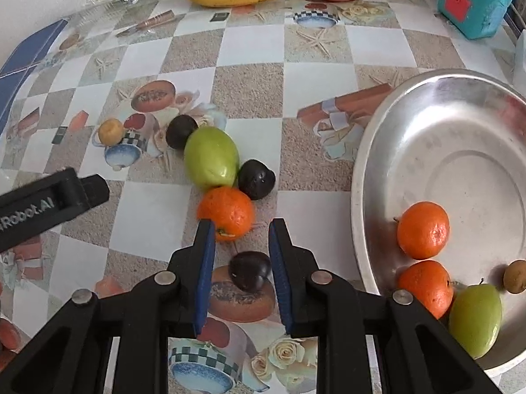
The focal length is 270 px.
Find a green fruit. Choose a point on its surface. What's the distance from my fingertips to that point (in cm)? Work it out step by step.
Where the fingertips would meet: pixel (240, 232), depth ≈ 12.9 cm
Green fruit: pixel (211, 157), depth ≈ 18.0 cm
Forward = object depth - fingertip depth = 18.0 - 12.9 = 5.1 cm
Right of the fingertips ≈ -1.9 cm
Down from the fingertips ≈ -3.6 cm
Straight-line distance = √(forward² + right² + down²) = √(5.1² + (-1.9)² + (-3.6)²) = 6.5 cm
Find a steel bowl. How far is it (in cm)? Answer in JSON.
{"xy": [453, 139], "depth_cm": 17.6}
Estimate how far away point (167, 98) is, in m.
0.262
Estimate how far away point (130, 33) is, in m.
0.341
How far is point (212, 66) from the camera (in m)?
0.264
